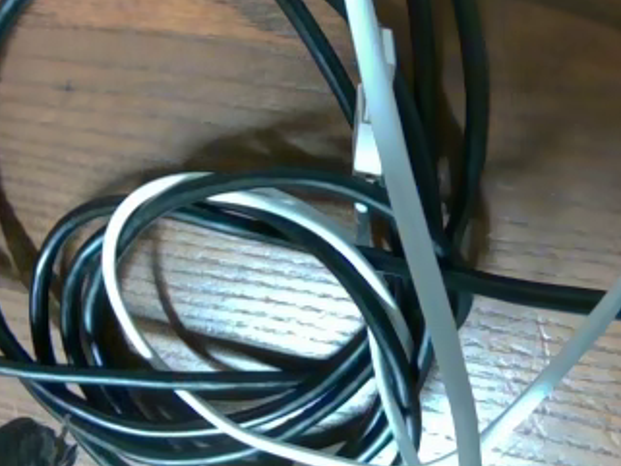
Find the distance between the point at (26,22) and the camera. The camera is 0.166 metres from the point at (26,22).
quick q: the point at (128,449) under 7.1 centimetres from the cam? No
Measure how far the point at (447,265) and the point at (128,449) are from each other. Close to 0.095 metres.
